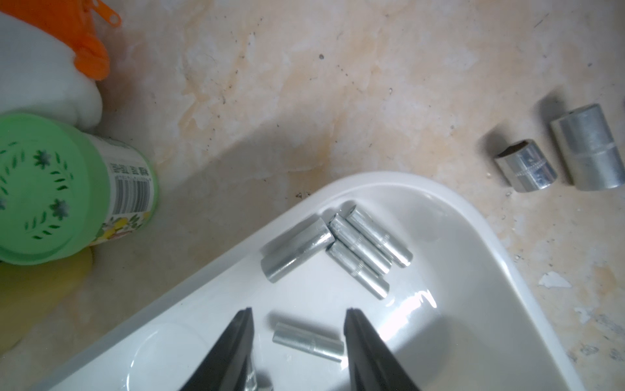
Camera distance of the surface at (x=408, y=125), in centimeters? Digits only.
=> 15
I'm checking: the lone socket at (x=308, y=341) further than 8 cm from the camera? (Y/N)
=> Y
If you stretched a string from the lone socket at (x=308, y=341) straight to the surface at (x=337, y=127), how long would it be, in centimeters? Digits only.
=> 14
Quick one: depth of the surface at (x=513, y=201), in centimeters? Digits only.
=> 15
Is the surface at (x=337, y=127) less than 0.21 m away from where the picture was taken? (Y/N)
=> Y
